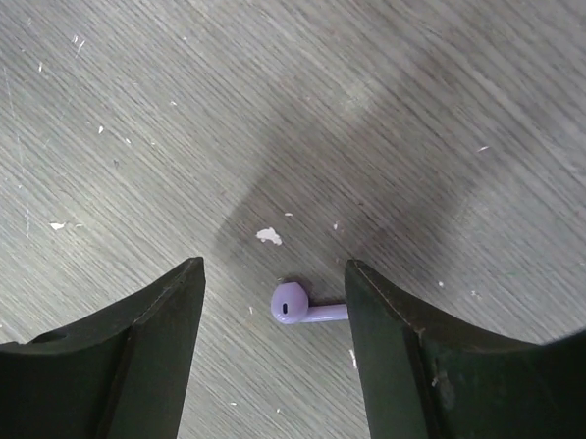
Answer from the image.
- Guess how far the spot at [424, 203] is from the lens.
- approximately 0.14 meters
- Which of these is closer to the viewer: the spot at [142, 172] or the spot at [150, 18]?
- the spot at [150, 18]
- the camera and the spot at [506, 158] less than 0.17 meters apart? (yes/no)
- yes
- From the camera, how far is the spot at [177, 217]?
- approximately 0.16 meters
